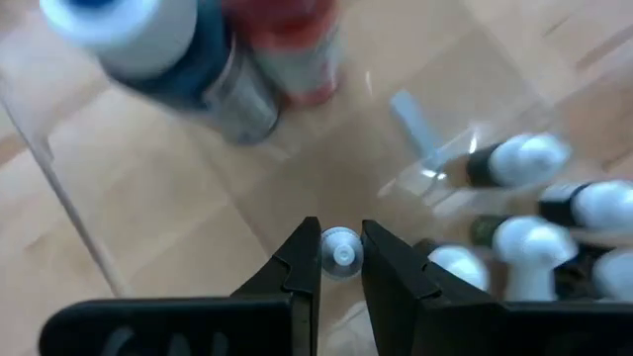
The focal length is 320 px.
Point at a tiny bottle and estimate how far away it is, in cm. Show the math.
Position in the image: (589, 206)
Opposite edges: (585, 183), (585, 227)
Span in the image = 227 - 183 = 44 px
Actual span: about 1.6 cm
Depth = focal length * actual span / span in the image = 320 * 1.6 / 44 = 11.6 cm
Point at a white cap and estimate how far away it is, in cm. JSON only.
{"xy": [135, 33], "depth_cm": 6.2}
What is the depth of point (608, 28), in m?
0.150
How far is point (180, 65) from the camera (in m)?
0.077
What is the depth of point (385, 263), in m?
0.077
